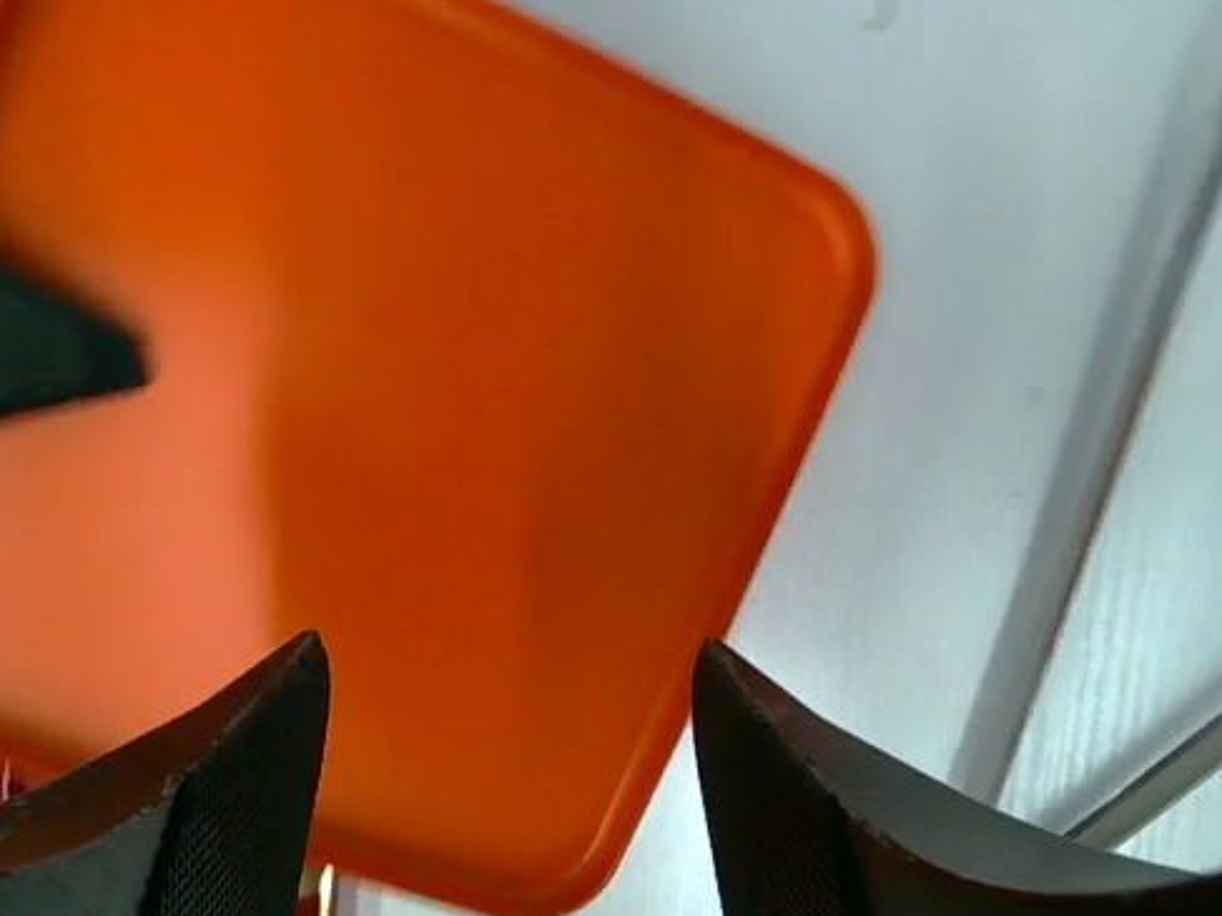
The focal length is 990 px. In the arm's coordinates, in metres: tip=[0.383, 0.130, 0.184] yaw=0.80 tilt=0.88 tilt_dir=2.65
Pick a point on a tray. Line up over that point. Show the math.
Tray: pixel (503, 322)
Spot straight below the gripper: (630, 610)
Error right in the picture ≈ -0.026 m
Error up in the picture ≈ 0.065 m
Picture right, in the arm's axes = (cos(yaw), sin(yaw)) = (cos(0.80), sin(0.80)) = (0.697, 0.717)
Picture up, in the arm's axes = (-sin(yaw), cos(yaw)) = (-0.717, 0.697)
Move = error right × picture right + error up × picture up = -0.026 × (0.697, 0.717) + 0.065 × (-0.717, 0.697) = (-0.065, 0.027) m
Goal = tip + move = (0.383, 0.130) + (-0.065, 0.027) = (0.318, 0.157) m
Length of the move = √((-0.065)² + 0.027²) = 0.070 m
Lined up already (within 0.02 m)? 0.070 ≥ 0.02, so no
